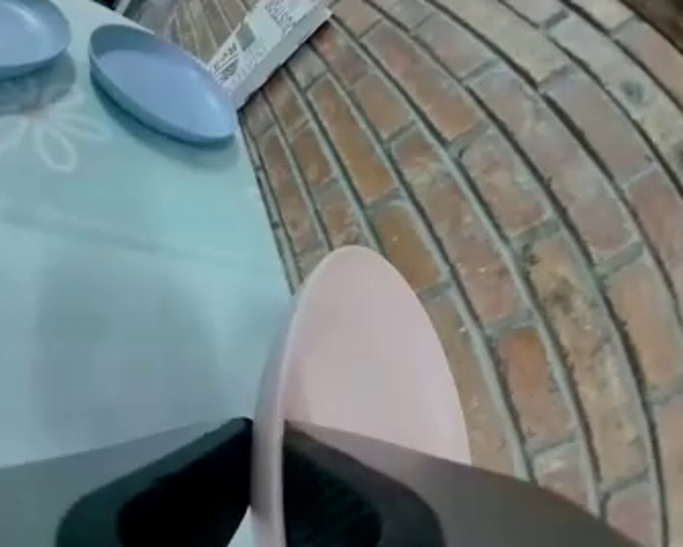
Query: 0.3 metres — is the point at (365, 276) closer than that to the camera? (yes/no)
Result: Yes.
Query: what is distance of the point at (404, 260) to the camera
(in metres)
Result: The camera is 0.38 metres from the point at (404, 260).
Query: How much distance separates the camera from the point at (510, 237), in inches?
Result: Approximately 13 inches.
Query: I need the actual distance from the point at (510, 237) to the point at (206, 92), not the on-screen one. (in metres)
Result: Approximately 0.53 metres.
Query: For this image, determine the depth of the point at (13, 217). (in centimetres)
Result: 15 centimetres.
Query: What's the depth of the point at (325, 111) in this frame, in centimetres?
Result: Its depth is about 46 centimetres.
